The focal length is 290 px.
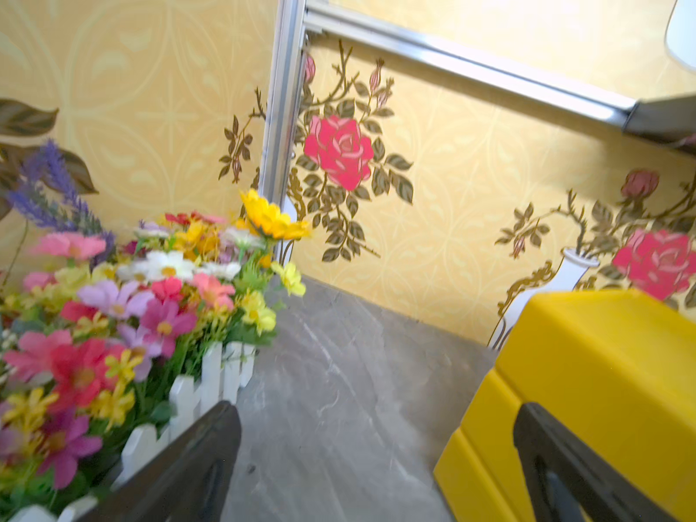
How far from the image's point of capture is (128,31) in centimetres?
25.8

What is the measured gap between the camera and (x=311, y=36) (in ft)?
1.495

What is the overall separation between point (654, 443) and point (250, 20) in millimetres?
542

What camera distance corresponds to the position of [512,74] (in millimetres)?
381

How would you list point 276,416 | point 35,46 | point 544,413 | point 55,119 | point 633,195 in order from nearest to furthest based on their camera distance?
point 544,413 < point 35,46 < point 55,119 < point 276,416 < point 633,195

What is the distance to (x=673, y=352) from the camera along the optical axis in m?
0.187

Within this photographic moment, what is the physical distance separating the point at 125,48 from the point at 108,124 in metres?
0.062

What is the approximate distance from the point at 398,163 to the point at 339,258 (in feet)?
0.666

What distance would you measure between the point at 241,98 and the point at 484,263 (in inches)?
18.14

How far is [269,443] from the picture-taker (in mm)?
310

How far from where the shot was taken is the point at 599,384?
170 millimetres

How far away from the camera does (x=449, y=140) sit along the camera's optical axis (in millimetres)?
454

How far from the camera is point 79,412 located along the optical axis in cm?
14.9

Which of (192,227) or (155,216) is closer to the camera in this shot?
(192,227)

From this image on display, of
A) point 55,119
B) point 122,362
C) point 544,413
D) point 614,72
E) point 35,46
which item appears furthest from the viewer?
point 614,72

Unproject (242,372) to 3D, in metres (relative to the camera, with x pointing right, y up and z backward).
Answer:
(-0.117, -0.116, -0.341)

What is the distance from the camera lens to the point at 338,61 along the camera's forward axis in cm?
45.8

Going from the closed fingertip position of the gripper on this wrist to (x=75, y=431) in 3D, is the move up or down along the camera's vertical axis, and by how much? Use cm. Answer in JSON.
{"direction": "down", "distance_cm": 2.5}

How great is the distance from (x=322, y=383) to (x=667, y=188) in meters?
0.572

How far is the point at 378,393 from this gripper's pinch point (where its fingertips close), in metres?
0.318

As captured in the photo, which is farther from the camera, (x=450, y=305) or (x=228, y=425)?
(x=450, y=305)

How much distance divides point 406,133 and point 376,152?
0.056 meters

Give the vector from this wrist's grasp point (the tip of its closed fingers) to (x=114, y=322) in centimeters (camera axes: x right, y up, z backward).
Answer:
(-13.7, 1.6, -7.8)

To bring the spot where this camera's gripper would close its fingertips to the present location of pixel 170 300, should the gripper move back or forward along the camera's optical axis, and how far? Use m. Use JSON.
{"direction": "forward", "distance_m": 0.091}

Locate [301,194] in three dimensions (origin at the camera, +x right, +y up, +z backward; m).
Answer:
(-0.084, 0.118, -0.553)

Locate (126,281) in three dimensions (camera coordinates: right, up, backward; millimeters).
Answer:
(-139, -12, -198)

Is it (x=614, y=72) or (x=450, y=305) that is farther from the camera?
(x=450, y=305)
